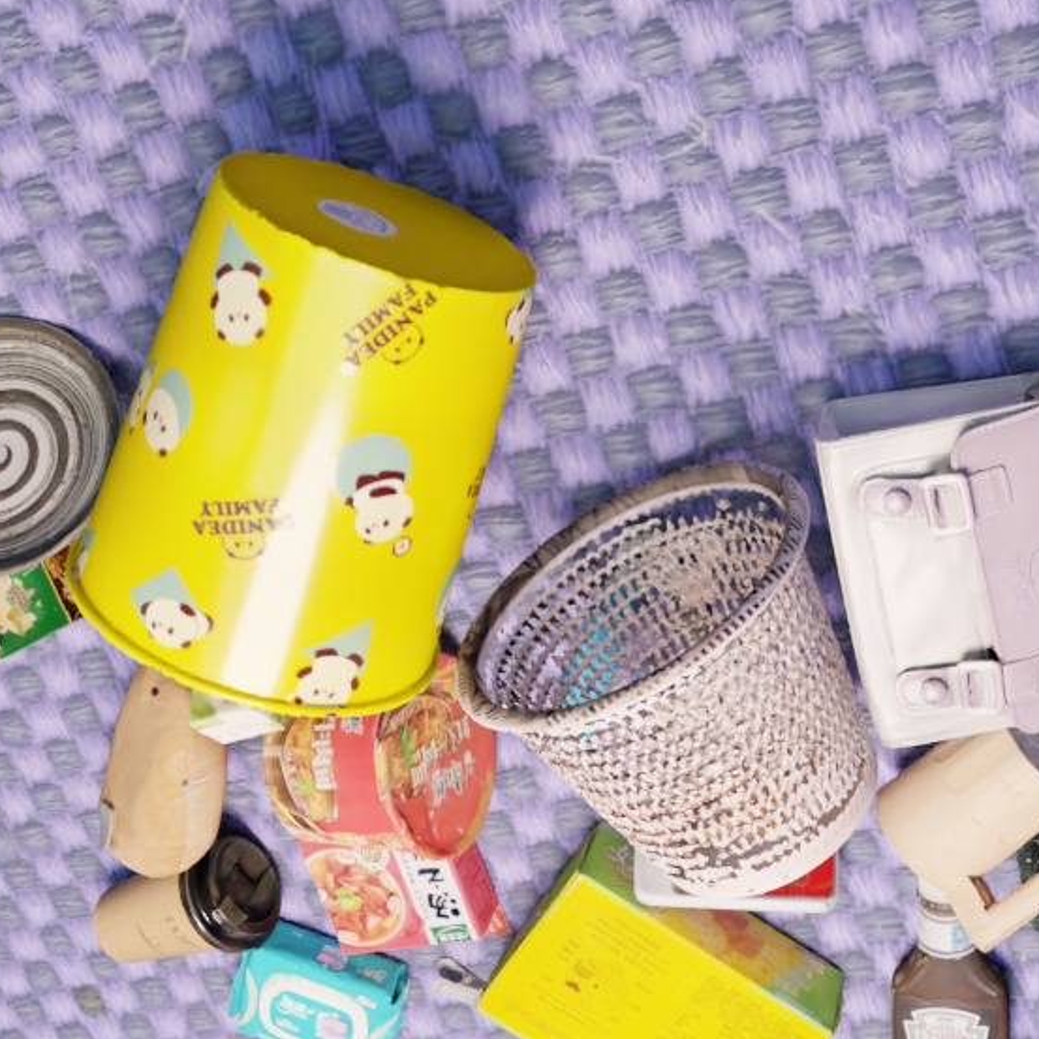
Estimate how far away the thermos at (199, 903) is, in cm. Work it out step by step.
Edges: (105, 953), (277, 867)
True span across the line of sight ≈ 14.2 cm
Apparent span = √((277 - 105)² + (953 - 867)²) = 192 px
Focal length ≈ 1720 px
Depth = focal length × true span / apparent span = 1720 × 14.2 / 192 = 127.2 cm
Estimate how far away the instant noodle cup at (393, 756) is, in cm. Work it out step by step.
Edges: (263, 756), (495, 756)
True span across the line of sight ≈ 15.4 cm
Apparent span = 495 - 263 = 232 px
Depth = focal length × true span / apparent span = 1720 × 15.4 / 232 = 114.2 cm
